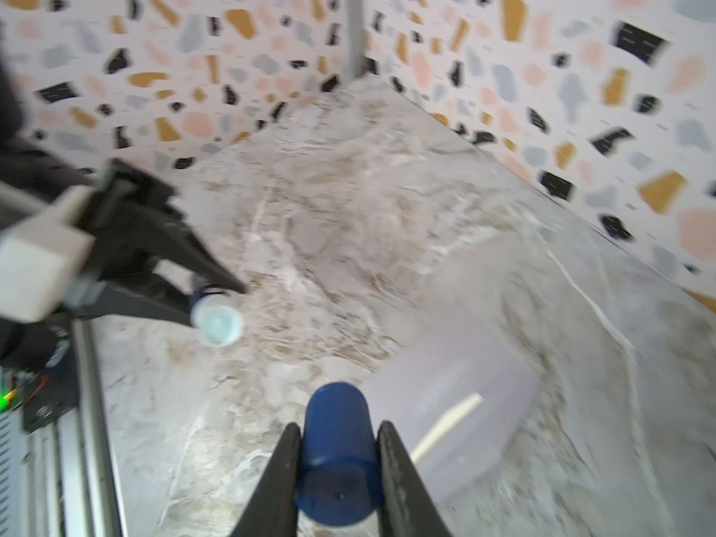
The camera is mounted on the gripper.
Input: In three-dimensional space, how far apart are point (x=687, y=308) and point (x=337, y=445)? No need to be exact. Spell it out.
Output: Fifty-three centimetres.
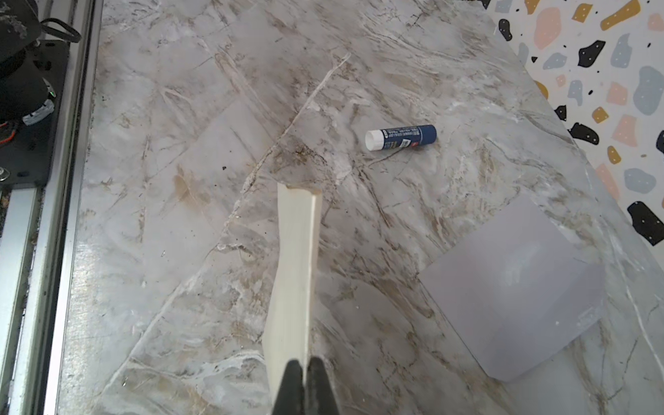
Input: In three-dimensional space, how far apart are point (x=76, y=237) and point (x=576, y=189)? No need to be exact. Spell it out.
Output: Sixty-four centimetres.
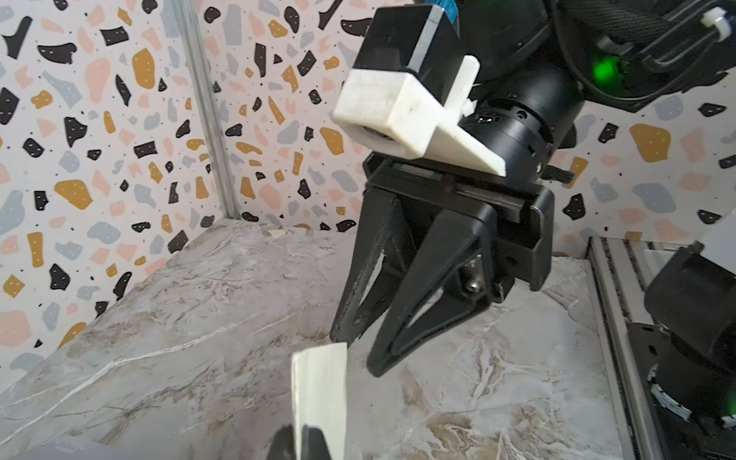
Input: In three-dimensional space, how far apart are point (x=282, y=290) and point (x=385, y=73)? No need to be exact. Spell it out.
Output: Fifty-three centimetres.
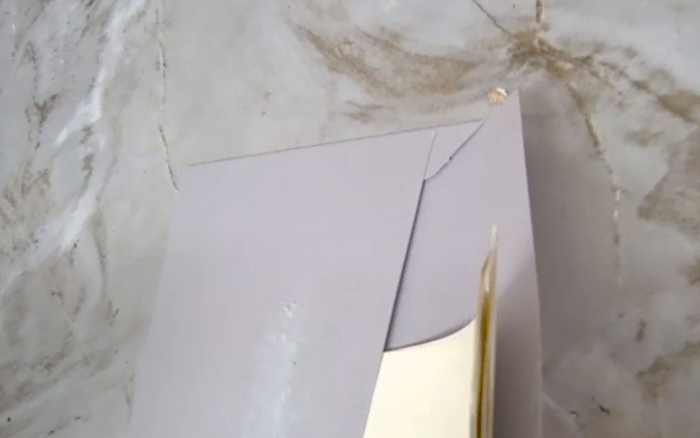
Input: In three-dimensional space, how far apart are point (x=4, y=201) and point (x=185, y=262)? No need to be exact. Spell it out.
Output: Eleven centimetres.
